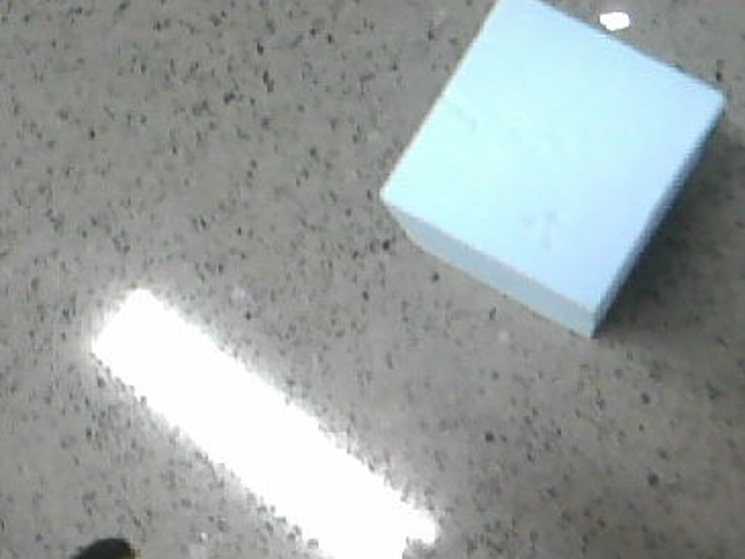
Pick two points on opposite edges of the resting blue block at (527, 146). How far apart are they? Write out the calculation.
Physical size ≈ 5.8 cm
Opposite edges: (441, 98), (660, 220)
Size in the image = sqrt((660 - 441)^2 + (220 - 98)^2) = 251 px
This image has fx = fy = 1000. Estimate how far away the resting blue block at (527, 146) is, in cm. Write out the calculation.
Distance from the camera = focal length * physical size / size in the image = 1000 * 5.8 / 251 = 23.1 cm
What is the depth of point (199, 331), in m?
0.302
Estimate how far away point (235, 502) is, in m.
0.295
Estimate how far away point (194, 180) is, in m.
0.307
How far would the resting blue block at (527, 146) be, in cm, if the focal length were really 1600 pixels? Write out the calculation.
Distance from the camera = focal length * physical size / size in the image = 1600 * 5.8 / 251 = 37.0 cm
